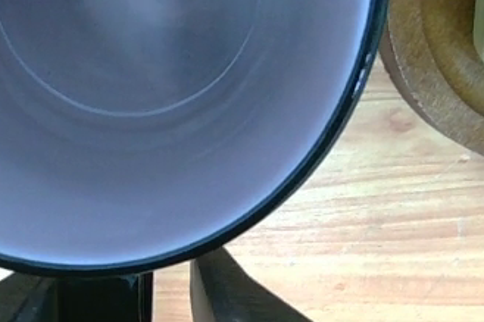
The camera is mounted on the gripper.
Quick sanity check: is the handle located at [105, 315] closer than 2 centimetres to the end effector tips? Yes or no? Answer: No.
